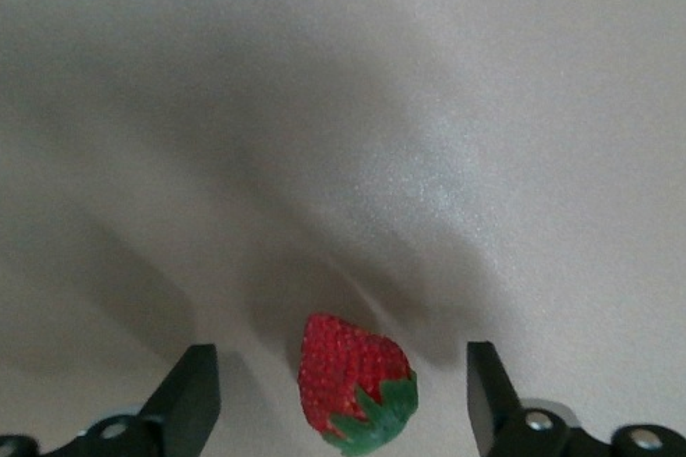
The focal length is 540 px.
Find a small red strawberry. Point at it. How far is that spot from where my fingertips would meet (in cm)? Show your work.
Where the fingertips would meet: at (343, 372), depth ≈ 16.4 cm
Small red strawberry: at (357, 386), depth ≈ 13.5 cm
Forward = object depth - fingertip depth = 13.5 - 16.4 = -2.9 cm
Right of the fingertips ≈ 0.6 cm
Down from the fingertips ≈ -0.7 cm
Distance = √(forward² + right² + down²) = √((-2.9)² + 0.6² + (-0.7)²) = 3.0 cm
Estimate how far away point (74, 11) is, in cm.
14.0
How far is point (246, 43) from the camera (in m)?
0.15
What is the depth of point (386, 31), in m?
0.15
